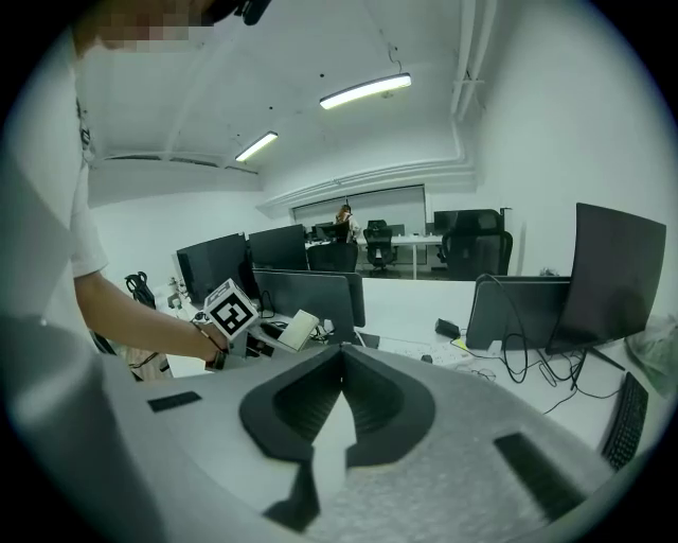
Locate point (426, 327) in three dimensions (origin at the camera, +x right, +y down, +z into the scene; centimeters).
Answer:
(36.2, 24.7, 59.6)

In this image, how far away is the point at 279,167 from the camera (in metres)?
4.079

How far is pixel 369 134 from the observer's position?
279.9cm

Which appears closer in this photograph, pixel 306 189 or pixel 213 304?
pixel 213 304

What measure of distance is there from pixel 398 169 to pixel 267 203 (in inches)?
135.80

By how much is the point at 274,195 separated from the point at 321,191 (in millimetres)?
1686

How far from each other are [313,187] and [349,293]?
3.408 metres

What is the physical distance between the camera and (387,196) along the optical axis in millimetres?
3373

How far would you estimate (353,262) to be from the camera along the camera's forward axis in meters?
1.429

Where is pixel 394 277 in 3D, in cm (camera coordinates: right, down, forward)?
(112.6, 19.4, 315.8)

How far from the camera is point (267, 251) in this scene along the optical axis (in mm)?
1058

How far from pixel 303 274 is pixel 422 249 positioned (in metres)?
3.335

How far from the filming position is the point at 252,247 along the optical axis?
1158mm

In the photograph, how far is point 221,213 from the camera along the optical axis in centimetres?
359.5

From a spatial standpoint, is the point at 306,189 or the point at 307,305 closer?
the point at 307,305

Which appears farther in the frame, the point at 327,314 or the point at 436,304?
the point at 436,304

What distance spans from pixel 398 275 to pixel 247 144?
15.364 ft

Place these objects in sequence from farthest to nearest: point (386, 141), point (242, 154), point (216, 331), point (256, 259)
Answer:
point (386, 141), point (242, 154), point (256, 259), point (216, 331)

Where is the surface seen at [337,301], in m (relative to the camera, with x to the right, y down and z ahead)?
(-0.008, 0.132, 0.612)

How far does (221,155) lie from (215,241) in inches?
171.05

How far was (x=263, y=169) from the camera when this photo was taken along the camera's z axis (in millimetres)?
4355

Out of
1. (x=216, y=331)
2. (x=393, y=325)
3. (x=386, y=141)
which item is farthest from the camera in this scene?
(x=386, y=141)

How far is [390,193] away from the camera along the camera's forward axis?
3.313 m
